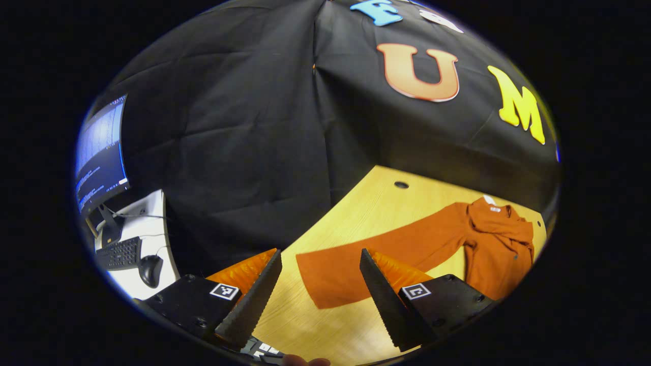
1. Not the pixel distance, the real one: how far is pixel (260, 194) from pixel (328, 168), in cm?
Around 29.5 centimeters
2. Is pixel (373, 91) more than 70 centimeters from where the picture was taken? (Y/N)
N
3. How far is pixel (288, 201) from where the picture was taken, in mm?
Around 614 millimeters
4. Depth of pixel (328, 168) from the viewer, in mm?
Around 667 millimeters
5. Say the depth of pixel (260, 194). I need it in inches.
Around 21.6 inches
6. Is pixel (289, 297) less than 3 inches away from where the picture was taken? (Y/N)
N
